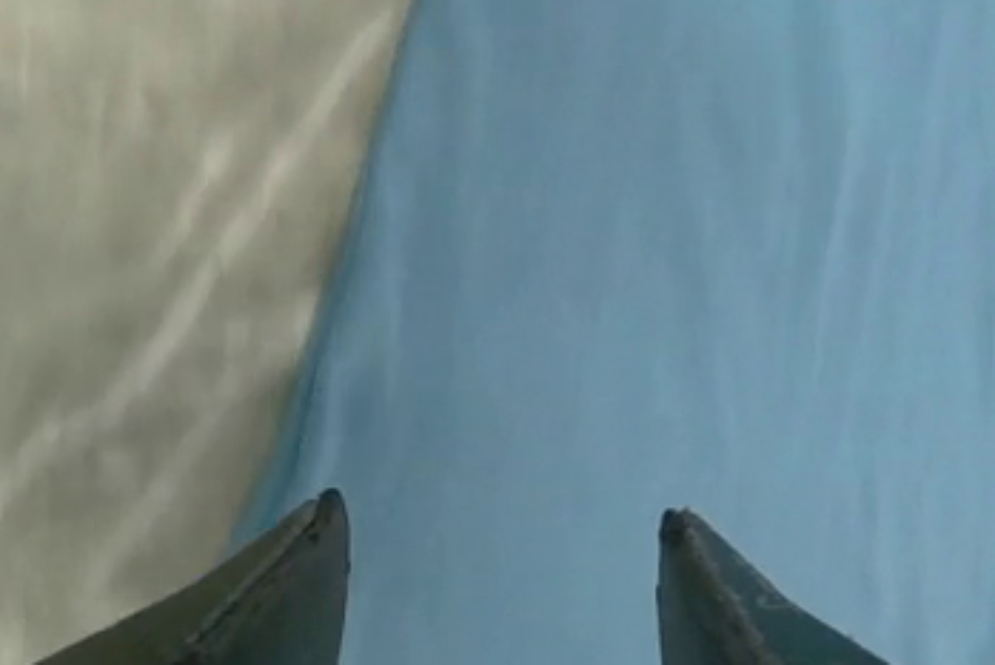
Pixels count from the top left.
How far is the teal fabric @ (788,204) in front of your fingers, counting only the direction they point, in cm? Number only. 18.2
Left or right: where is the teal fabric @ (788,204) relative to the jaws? right
